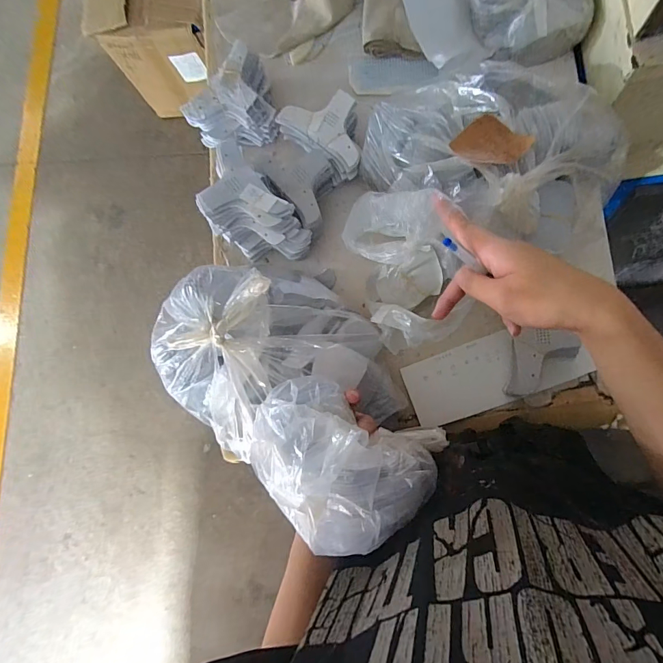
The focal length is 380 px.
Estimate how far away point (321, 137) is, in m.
0.559
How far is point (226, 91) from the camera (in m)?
0.553
